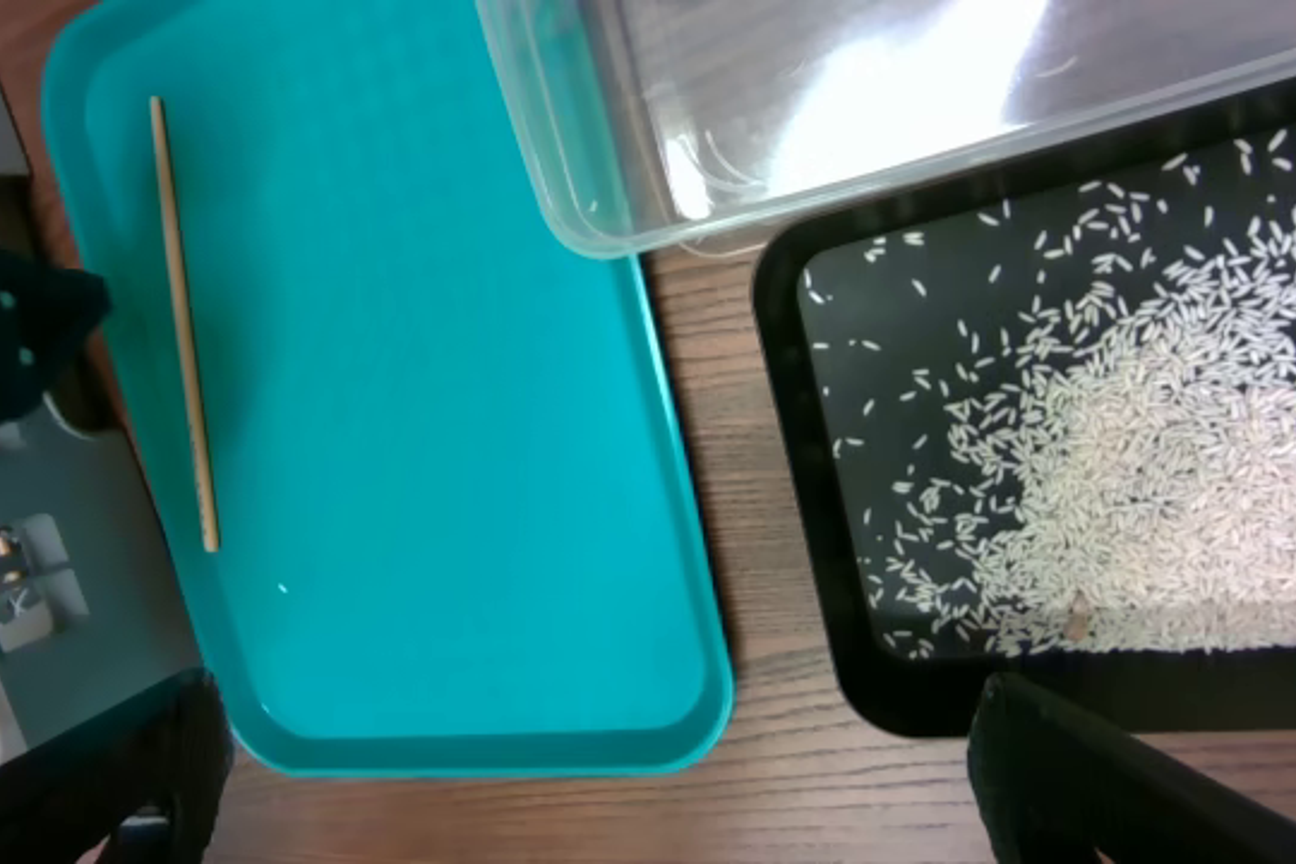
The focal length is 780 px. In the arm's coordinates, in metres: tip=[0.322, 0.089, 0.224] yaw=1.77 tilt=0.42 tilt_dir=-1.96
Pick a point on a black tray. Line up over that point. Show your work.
Black tray: at (1287, 687)
Spot straight below the gripper: (798, 411)
Offset right in the image ≈ 0.163 m
Offset up in the image ≈ -0.079 m
Image right, in the arm's axes = (cos(yaw), sin(yaw)) = (cos(1.77), sin(1.77)) = (-0.198, 0.980)
Image up, in the arm's axes = (-sin(yaw), cos(yaw)) = (-0.980, -0.198)
Move = offset right × image right + offset up × image up = 0.163 × (-0.198, 0.980) + (-0.079) × (-0.980, -0.198) = (0.045, 0.175) m
Target = tip + move = (0.322, 0.089) + (0.045, 0.175) = (0.367, 0.264) m
Distance to move = √(0.045² + 0.175²) = 0.181 m
Lined up before moving (within 0.02 m)? 0.181 ≥ 0.02, so no
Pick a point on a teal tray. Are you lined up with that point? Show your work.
Teal tray: at (450, 598)
Spot straight below the gripper: (798, 411)
Offset right in the image ≈ -0.162 m
Offset up in the image ≈ -0.106 m
Image right, in the arm's axes = (cos(yaw), sin(yaw)) = (cos(1.77), sin(1.77)) = (-0.198, 0.980)
Image up, in the arm's axes = (-sin(yaw), cos(yaw)) = (-0.980, -0.198)
Move = offset right × image right + offset up × image up = -0.162 × (-0.198, 0.980) + (-0.106) × (-0.980, -0.198) = (0.136, -0.138) m
Target = tip + move = (0.322, 0.089) + (0.136, -0.138) = (0.458, -0.049) m
Distance to move = √(0.136² + (-0.138)²) = 0.194 m
Lined up (within 0.02 m)? 0.194 ≥ 0.02, so no
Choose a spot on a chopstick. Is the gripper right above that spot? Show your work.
Chopstick: at (157, 106)
Spot straight below the gripper: (798, 411)
Offset right in the image ≈ -0.326 m
Offset up in the image ≈ 0.134 m
Image right, in the arm's axes = (cos(yaw), sin(yaw)) = (cos(1.77), sin(1.77)) = (-0.198, 0.980)
Image up, in the arm's axes = (-sin(yaw), cos(yaw)) = (-0.980, -0.198)
Move = offset right × image right + offset up × image up = -0.326 × (-0.198, 0.980) + 0.134 × (-0.980, -0.198) = (-0.067, -0.346) m
Target = tip + move = (0.322, 0.089) + (-0.067, -0.346) = (0.255, -0.257) m
Distance to move = √((-0.067)² + (-0.346)²) = 0.352 m
Lined up (within 0.02 m)? 0.352 ≥ 0.02, so no
